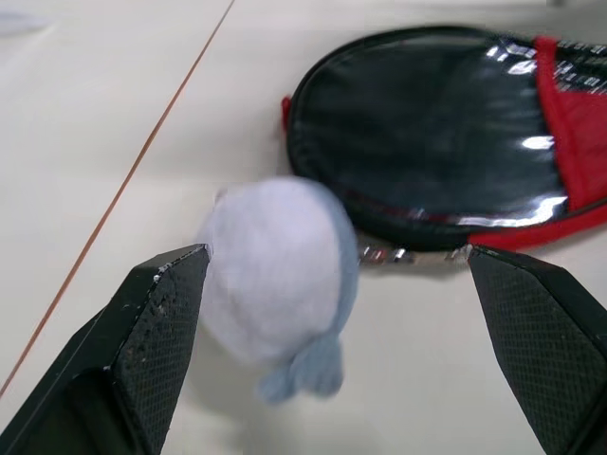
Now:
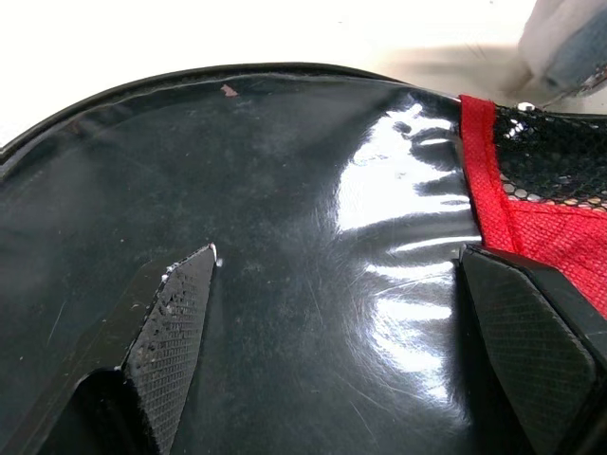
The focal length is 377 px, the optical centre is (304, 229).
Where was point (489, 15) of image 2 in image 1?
out of view
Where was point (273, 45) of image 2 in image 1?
[436, 13]
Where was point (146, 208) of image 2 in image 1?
[381, 97]
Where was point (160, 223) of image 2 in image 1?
[389, 103]
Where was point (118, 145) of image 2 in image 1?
[363, 68]
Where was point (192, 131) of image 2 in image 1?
[400, 62]
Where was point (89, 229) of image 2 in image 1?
[356, 105]
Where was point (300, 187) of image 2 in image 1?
[457, 90]
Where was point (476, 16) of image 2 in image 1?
out of view
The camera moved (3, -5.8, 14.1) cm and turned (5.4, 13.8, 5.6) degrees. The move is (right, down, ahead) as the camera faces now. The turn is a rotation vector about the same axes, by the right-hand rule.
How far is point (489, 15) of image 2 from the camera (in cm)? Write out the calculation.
Same point in image 1: out of view, so can't triangulate
Depth by eye: about 23.2 cm
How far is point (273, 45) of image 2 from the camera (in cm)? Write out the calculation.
Same point in image 1: (436, 13)
Lens distortion: small
Corrected for the turn = (436, 13) rotated by (-5.4, -13.8, -5.6) degrees = (319, 60)
Parallax in x = 319 - 273 = 46 px
Pixels from centre = 319 - 304 = 15 px
Depth = (focal length * move right - pixels from centre * move ahead) / parallax = (377 * 3 - 15 * 14.1) / 46 = (1131 - 211.5) / 46 = 919.5 / 46 = 20.0 cm
